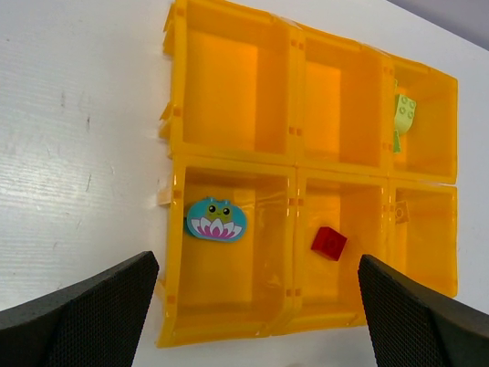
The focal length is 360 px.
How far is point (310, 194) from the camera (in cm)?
44.4
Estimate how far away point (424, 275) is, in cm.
48.4
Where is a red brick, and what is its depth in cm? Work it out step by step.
Pixel: (328, 243)
Edges: (315, 236), (342, 250)
Size in pixels = √((342 − 315)² + (250 − 236)²) = 30 px
True size ≈ 3.8 cm
Distance = focal length × true size ÷ size in pixels = 360 × 3.8 ÷ 30 = 45.6 cm
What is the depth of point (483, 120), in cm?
60.0
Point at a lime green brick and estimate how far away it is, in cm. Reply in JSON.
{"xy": [404, 115], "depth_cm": 49.1}
